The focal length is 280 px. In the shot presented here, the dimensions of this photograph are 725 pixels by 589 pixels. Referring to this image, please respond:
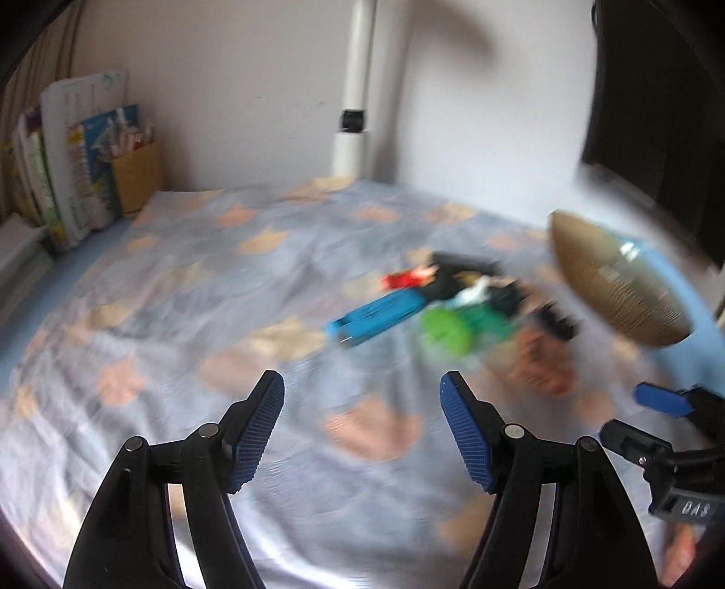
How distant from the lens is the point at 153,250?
28.0cm

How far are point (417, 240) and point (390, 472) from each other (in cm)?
26.2

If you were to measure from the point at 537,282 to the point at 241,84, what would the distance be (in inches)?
20.74

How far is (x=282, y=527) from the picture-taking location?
104 mm

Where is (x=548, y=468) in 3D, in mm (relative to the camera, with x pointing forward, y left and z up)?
(55, -54, -47)

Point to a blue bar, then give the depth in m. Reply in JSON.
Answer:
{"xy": [376, 317], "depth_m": 0.213}

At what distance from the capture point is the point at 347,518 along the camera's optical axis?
4.44 inches

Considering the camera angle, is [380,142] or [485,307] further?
[380,142]

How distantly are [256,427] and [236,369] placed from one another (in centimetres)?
10.9

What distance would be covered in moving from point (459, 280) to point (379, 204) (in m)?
0.17

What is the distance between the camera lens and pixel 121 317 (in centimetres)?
19.3

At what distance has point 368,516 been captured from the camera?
0.11 metres

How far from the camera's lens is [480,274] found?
27.3 cm

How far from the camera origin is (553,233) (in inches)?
10.36

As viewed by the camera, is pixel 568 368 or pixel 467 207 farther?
pixel 467 207

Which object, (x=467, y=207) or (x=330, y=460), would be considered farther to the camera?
(x=467, y=207)

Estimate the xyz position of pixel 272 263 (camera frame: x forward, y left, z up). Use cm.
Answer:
(26.8, 8.7, 3.9)

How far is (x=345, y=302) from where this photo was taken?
239 mm
